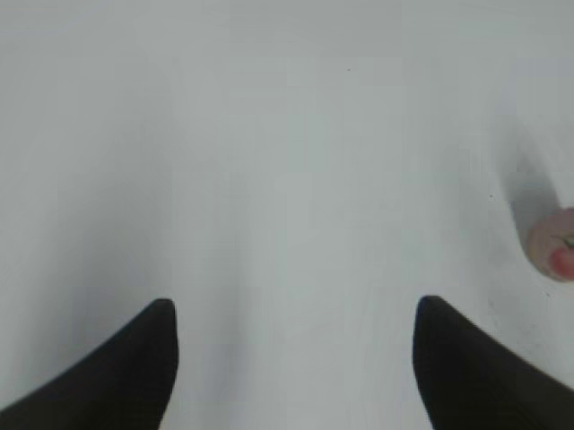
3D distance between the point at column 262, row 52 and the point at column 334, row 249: 0.219 m
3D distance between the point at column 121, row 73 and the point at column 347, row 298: 0.278 m
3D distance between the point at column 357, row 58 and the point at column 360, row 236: 0.207 m
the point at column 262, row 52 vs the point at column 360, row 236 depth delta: 0.080 m
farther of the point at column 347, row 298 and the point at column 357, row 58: The point at column 357, row 58
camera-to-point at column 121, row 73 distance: 0.399 m
